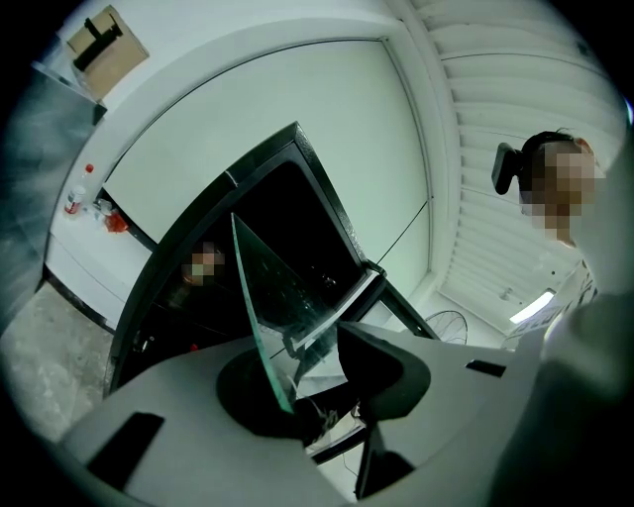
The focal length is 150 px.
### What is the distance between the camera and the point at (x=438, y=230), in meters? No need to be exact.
It's 1.80 m away.

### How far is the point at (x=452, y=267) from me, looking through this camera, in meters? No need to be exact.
I'd estimate 2.36 m.

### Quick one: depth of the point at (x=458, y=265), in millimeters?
2192 mm.

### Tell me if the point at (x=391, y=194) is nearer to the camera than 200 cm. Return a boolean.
true

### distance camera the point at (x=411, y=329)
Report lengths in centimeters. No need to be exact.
I'd estimate 35 cm.

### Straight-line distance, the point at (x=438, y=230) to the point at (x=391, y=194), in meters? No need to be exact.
That's roughly 1.31 m.

